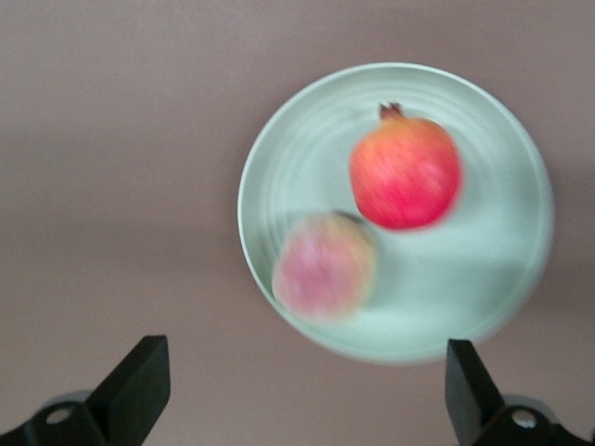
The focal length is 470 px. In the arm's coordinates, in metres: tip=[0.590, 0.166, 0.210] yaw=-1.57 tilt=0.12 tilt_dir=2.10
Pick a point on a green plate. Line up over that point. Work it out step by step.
Green plate: at (454, 278)
Spot straight below the gripper: (353, 208)
Gap right in the image ~ 0.080 m
Gap up in the image ~ -0.056 m
Image right, in the arm's axes = (cos(yaw), sin(yaw)) = (cos(-1.57), sin(-1.57)) = (0.001, -1.000)
Image up, in the arm's axes = (-sin(yaw), cos(yaw)) = (1.000, 0.001)
Move = gap right * image right + gap up * image up = 0.080 * (0.001, -1.000) + (-0.056) * (1.000, 0.001) = (-0.056, -0.080) m
New position = tip + move = (0.590, 0.166) + (-0.056, -0.080) = (0.534, 0.086) m
Distance to move = sqrt((-0.056)**2 + (-0.080)**2) = 0.098 m
Lined up to begin with (within 0.02 m)? 0.098 >= 0.02, so no
